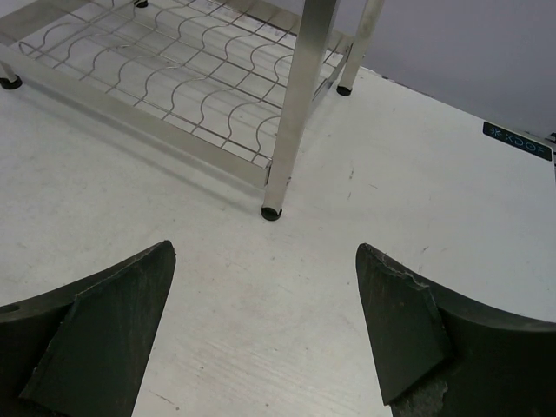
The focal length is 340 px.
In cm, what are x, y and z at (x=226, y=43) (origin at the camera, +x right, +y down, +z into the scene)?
(-8.4, -27.5, 54.5)

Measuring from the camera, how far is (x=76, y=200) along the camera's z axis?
1.186 feet

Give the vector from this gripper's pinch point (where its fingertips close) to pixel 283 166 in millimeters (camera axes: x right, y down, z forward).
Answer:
(11, -61, 171)

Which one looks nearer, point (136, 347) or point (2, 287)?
point (136, 347)

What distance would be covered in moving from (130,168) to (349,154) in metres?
0.278

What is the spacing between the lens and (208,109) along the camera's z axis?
0.463m

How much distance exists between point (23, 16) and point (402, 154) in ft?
1.687

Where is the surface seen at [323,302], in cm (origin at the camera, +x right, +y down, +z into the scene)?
(4.5, 8.9, 34.1)

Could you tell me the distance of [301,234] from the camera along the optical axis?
0.380 m

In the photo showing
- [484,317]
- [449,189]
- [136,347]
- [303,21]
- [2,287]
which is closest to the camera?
[484,317]

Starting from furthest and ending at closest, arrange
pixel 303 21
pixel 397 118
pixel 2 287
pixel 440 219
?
pixel 397 118 > pixel 440 219 > pixel 2 287 > pixel 303 21

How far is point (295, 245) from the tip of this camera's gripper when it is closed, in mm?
225

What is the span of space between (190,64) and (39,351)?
514 mm

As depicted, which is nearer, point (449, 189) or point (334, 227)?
point (334, 227)

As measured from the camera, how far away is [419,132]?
50.7 cm

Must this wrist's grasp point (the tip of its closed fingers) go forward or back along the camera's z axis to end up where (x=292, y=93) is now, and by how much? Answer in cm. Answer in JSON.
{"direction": "forward", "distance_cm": 10.7}

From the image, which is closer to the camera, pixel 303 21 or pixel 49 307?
pixel 49 307

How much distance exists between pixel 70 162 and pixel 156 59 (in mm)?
214

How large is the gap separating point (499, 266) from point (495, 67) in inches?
12.45

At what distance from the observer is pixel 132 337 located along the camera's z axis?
0.357 ft

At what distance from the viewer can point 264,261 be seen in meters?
0.357

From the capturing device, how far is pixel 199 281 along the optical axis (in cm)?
33.4

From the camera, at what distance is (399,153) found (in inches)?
18.71

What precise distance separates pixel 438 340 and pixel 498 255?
1.317ft

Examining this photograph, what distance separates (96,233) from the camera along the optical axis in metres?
0.345

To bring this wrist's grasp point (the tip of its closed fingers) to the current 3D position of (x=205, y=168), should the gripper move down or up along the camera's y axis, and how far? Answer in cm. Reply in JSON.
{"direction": "up", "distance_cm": 7.0}

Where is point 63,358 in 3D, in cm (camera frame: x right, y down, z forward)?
(-4.7, 3.2, 7.4)
